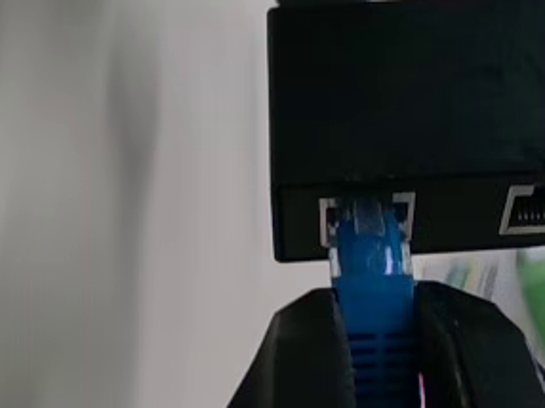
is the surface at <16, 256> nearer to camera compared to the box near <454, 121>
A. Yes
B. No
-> B
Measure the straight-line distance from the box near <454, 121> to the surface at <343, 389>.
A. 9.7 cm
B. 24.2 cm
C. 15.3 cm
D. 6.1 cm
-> D
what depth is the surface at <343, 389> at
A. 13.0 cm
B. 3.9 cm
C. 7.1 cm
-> C
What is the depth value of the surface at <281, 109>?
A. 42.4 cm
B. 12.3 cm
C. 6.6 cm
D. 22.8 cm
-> B
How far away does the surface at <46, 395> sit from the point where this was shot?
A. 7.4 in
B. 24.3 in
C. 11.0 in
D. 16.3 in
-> A
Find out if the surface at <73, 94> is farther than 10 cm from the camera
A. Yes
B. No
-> A
